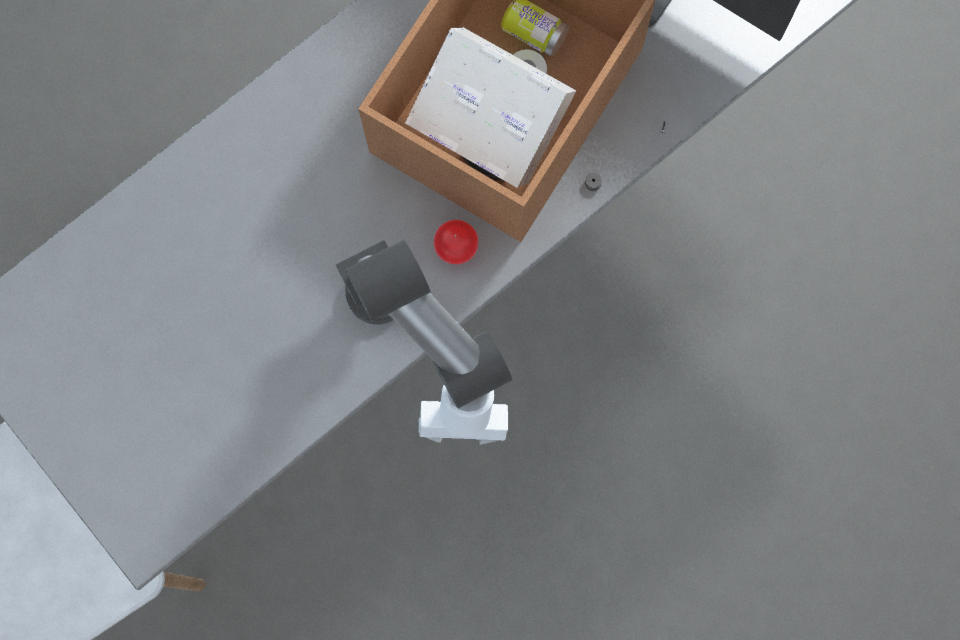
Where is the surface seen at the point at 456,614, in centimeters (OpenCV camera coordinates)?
(-5.1, 63.3, 329.2)

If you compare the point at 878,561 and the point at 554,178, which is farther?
the point at 878,561

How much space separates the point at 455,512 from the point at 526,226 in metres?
1.020

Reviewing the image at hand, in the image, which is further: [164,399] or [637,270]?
[637,270]

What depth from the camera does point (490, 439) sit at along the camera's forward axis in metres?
2.259

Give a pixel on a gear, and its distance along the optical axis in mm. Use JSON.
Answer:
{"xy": [593, 182], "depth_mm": 2552}

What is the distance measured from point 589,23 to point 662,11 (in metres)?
0.127

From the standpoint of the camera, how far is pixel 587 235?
345.7 cm

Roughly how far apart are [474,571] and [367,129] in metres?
1.218

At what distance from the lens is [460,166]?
235.1cm

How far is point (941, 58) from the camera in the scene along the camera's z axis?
3.536 m

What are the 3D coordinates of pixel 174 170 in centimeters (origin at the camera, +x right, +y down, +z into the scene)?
(-51.5, -25.2, 258.2)

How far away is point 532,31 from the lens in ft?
8.410

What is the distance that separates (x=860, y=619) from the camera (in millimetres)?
3285

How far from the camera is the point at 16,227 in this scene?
11.381ft

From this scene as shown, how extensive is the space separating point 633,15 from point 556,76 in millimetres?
187

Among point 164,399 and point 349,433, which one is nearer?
point 164,399

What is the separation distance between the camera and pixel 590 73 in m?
2.608

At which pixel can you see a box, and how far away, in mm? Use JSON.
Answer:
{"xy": [490, 106], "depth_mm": 2387}
